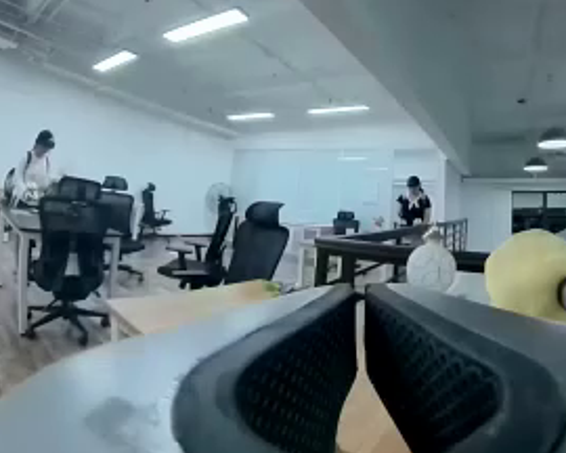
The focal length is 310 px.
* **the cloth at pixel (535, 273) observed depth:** 0.19 metres
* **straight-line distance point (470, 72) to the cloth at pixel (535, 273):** 5.17 metres
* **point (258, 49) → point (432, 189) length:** 3.96 metres
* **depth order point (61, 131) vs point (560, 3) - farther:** point (61, 131)
